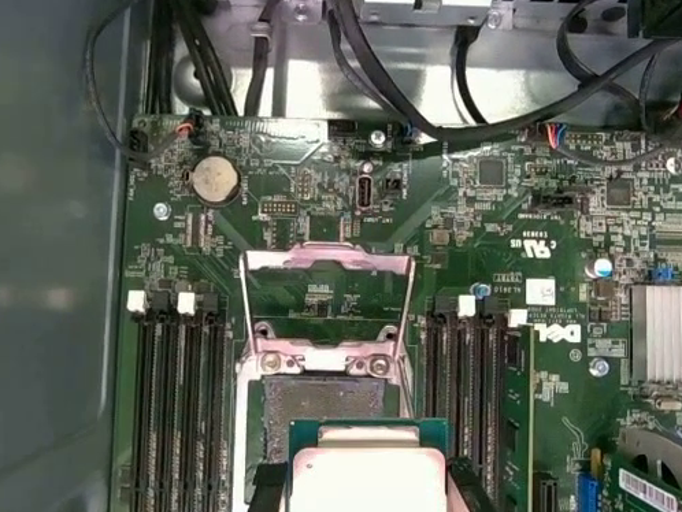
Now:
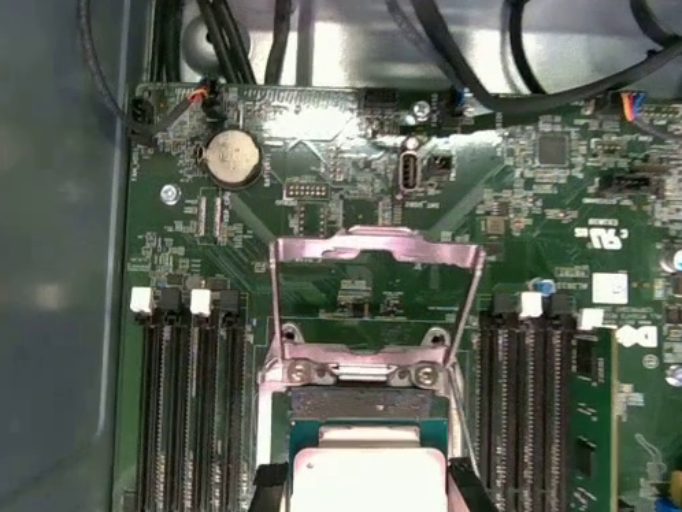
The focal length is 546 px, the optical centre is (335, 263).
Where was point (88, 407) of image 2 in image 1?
[91, 391]
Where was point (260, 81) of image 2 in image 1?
[241, 112]
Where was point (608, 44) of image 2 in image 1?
[544, 78]
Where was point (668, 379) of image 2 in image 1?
[591, 370]
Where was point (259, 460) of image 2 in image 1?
[237, 440]
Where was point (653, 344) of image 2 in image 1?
[578, 340]
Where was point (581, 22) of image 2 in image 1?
[521, 59]
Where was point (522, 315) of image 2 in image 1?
[460, 314]
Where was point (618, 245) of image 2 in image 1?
[548, 254]
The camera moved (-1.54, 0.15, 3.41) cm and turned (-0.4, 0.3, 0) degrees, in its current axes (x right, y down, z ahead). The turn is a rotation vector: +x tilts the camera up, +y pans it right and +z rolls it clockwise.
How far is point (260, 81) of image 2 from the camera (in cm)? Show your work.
In image 1: (241, 112)
Lens distortion: small
Corrected for the turn = (241, 112) rotated by (0.4, -0.3, 0) degrees = (238, 108)
Disparity in y = 108 - 81 = 27 px
Pixels from centre = 108 - 263 = -155 px
Depth = (focal length · move down - pixels from centre · move ahead) / disparity = (546 · 0.15 - (-155) · 3.41) / 27 = (81.9 - (-528.55)) / 27 = 610.45 / 27 = 22.6 cm
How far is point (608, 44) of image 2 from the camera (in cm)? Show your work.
In image 1: (544, 78)
Lens distortion: small
Corrected for the turn = (544, 78) rotated by (0.4, -0.3, 0) degrees = (541, 74)
Disparity in x = 541 - 608 = -67 px
Pixels from centre = 541 - 335 = 206 px
Depth = (focal length · move right - pixels from centre · move ahead) / disparity = (546 · (-1.54) - 206 · 3.41) / (-67) = (-840.84 - 702.46) / (-67) = -1543.3 / (-67) = 23.0 cm
